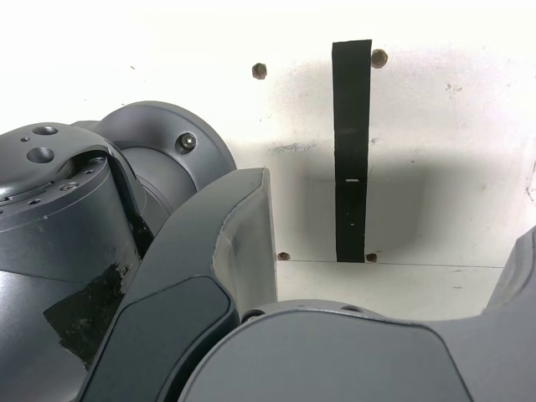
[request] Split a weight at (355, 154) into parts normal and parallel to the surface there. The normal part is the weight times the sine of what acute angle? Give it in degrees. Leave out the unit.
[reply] 90
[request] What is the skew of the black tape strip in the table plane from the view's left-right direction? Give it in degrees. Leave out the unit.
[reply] 83
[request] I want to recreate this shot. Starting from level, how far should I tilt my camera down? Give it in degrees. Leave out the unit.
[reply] 58
